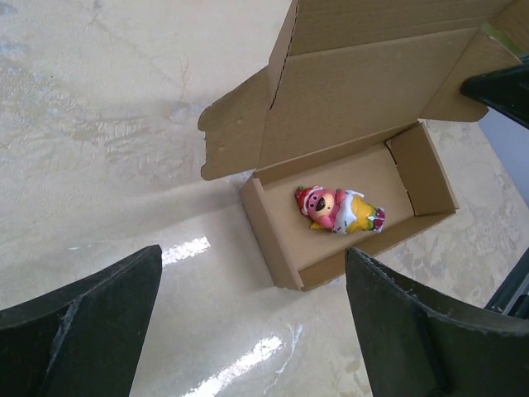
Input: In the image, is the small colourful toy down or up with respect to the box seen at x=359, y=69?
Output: down
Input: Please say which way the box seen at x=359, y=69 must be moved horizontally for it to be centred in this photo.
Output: left
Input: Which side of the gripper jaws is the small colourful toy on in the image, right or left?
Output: right
